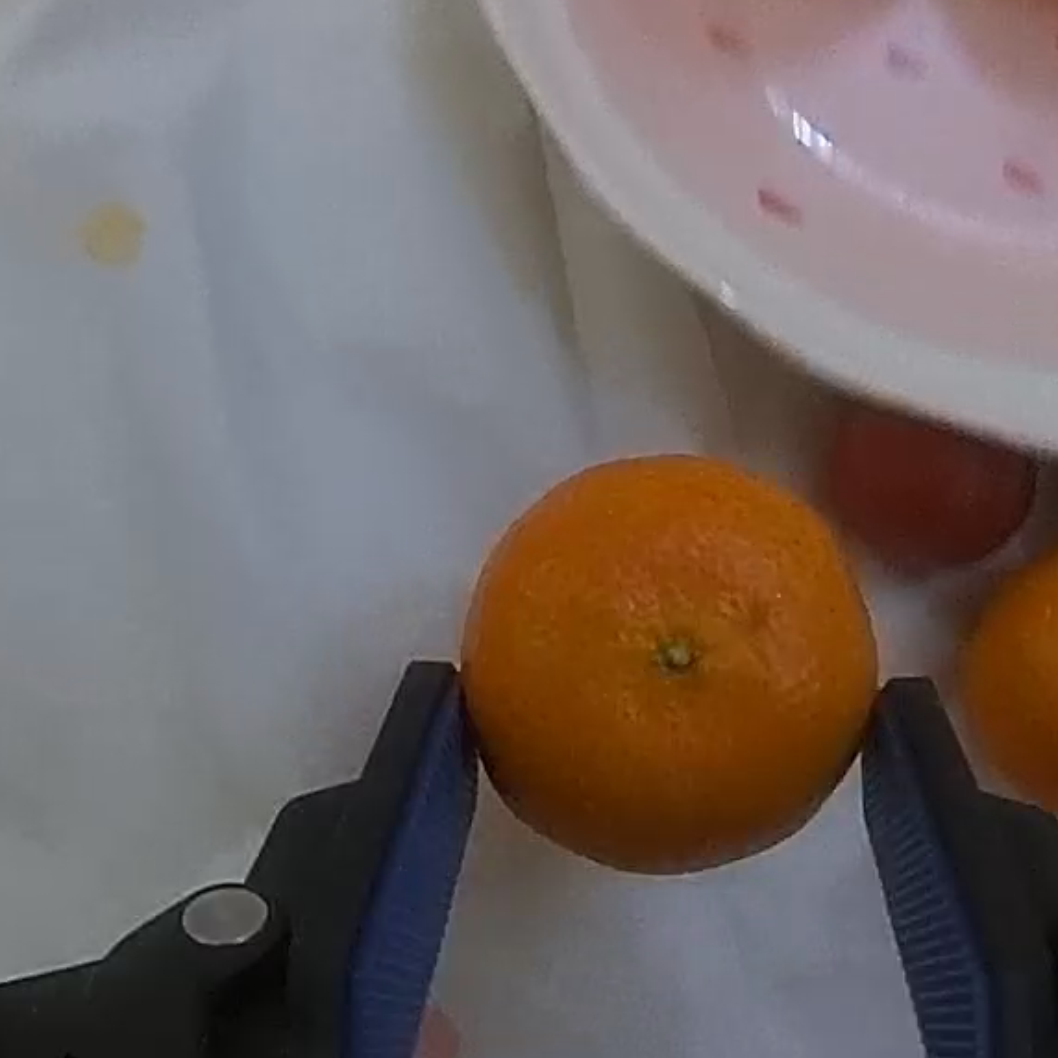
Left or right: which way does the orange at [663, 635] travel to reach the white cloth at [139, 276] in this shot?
left
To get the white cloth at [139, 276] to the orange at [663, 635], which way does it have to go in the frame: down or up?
down
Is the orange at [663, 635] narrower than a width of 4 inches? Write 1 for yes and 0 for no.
1
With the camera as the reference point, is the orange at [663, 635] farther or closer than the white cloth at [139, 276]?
closer
